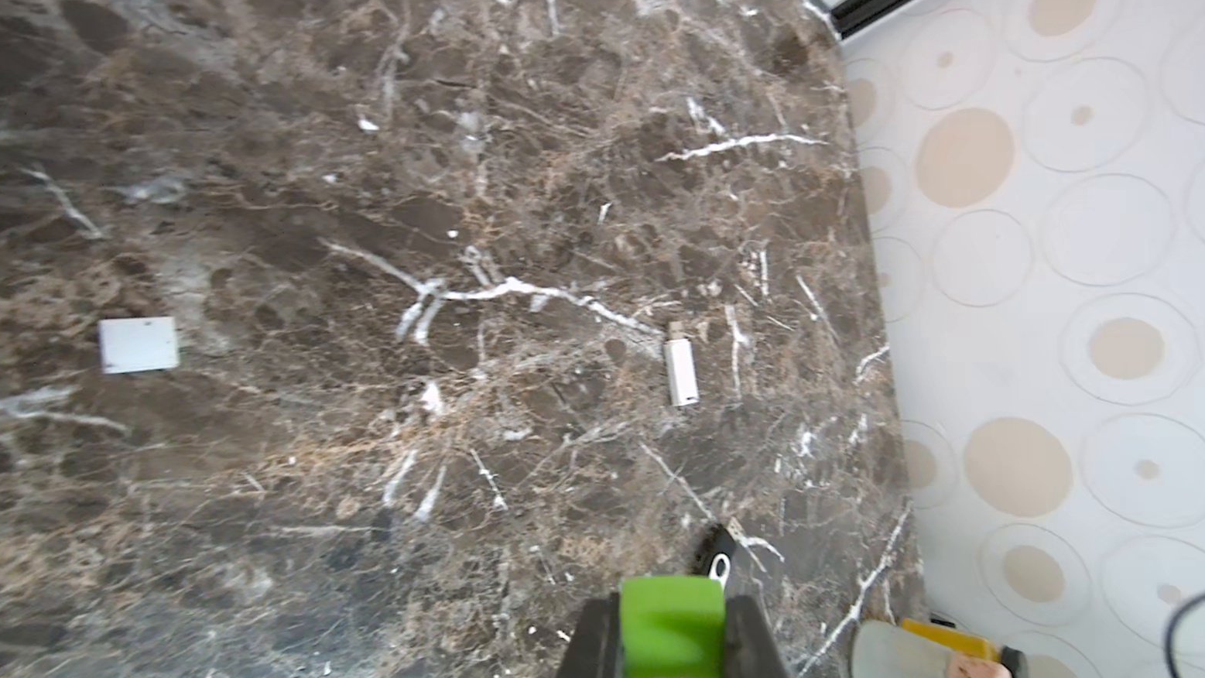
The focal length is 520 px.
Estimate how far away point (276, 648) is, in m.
0.19
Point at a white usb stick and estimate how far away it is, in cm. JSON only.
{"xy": [676, 348], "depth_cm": 35.5}
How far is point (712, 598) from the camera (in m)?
0.09
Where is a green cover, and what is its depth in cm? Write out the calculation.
Position in the image: (671, 613)
Edges: (621, 629), (723, 629)
Size in the image = 723 - 621 = 102 px
Physical size ≈ 1.7 cm
Depth = focal length · physical size / size in the image = 520 · 1.7 / 102 = 8.7 cm
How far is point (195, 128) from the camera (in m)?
0.20
